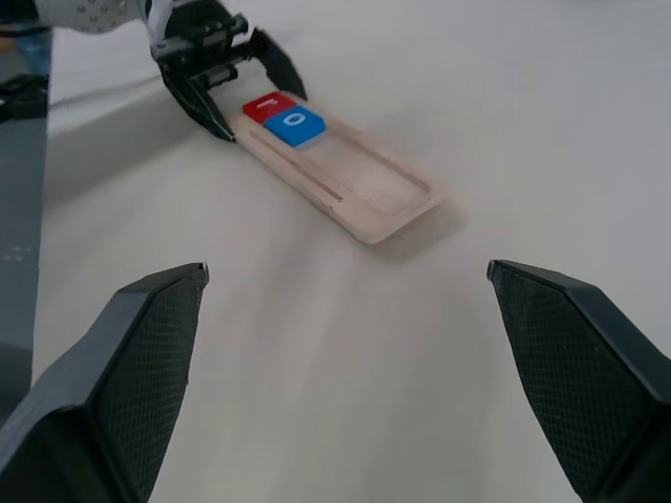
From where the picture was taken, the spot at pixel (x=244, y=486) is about 14.6 centimetres away.
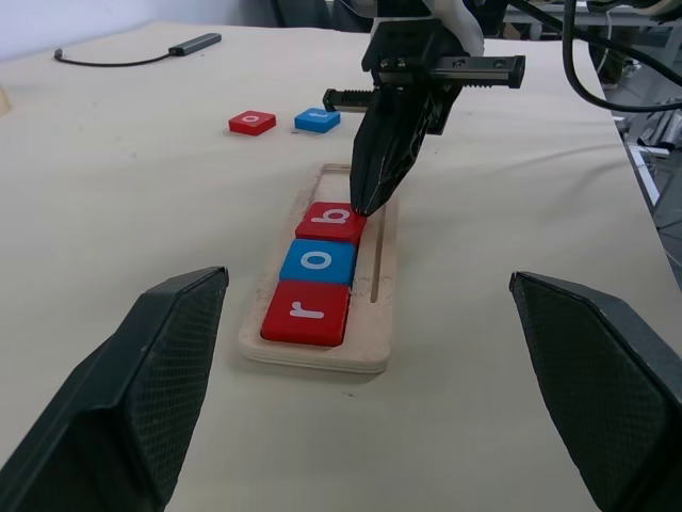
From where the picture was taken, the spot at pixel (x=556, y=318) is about 8.2 centimetres away.
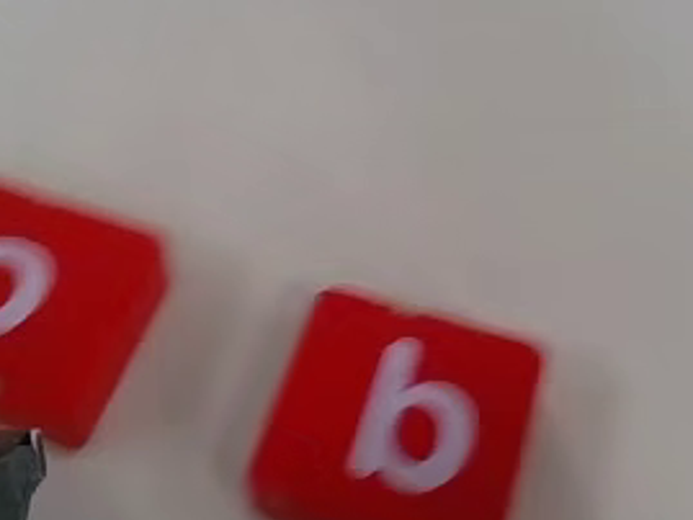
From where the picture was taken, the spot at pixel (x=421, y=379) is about 13.0 centimetres away.
